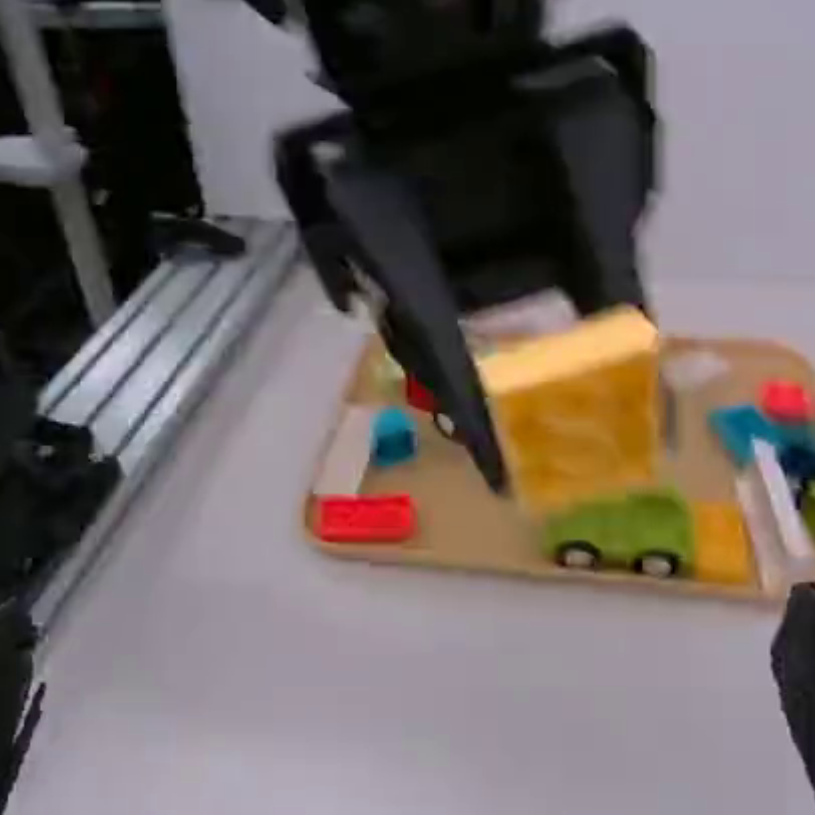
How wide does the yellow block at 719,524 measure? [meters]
0.032m wide.
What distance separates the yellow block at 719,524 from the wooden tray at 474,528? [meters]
They're about 0.160m apart.
